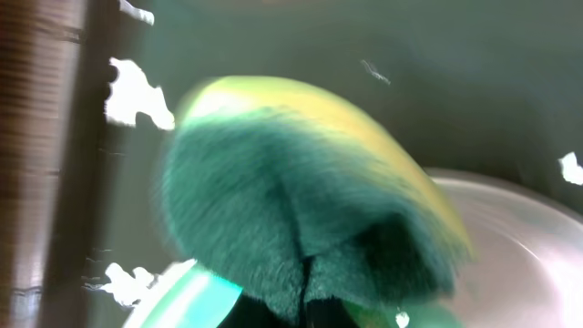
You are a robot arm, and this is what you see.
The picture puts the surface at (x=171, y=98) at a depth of 0.10 m.
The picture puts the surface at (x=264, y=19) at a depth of 0.09 m.
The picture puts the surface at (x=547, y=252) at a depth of 0.10 m.
